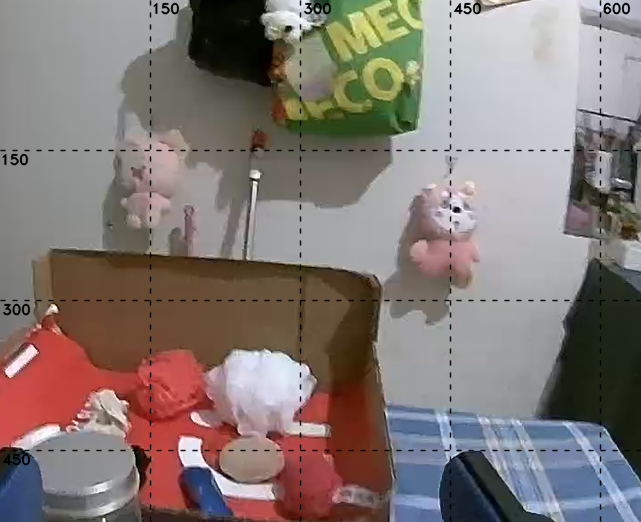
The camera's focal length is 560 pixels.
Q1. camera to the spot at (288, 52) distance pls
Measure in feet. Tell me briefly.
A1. Close to 3.8 ft.

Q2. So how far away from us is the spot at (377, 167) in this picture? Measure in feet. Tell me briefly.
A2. Around 4.5 ft.

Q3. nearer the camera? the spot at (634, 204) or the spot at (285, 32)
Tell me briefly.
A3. The spot at (285, 32) is nearer.

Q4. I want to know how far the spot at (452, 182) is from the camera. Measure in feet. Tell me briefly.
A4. Around 4.5 ft.

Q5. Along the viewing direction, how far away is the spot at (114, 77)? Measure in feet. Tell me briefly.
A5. Looks like 4.5 ft.

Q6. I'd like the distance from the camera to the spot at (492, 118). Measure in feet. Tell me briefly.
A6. The depth is 4.4 ft.

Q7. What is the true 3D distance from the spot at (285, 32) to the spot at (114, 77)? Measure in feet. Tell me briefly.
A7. It comes to 1.8 ft.

